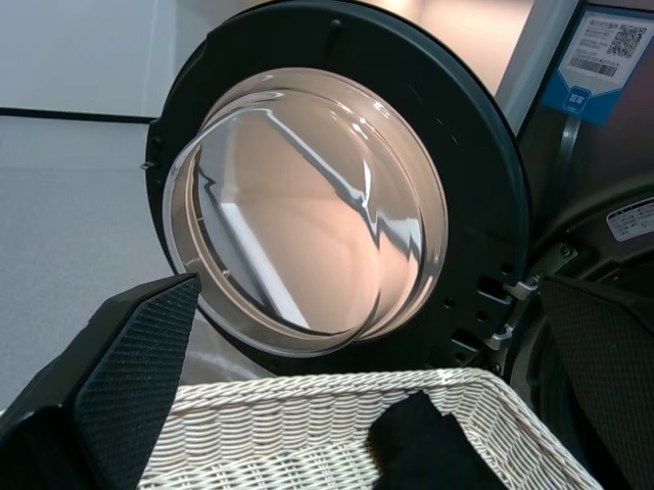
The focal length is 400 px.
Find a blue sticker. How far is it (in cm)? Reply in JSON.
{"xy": [602, 51], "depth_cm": 30.4}
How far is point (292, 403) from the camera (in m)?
0.312
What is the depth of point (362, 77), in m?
0.335
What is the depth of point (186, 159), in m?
0.376
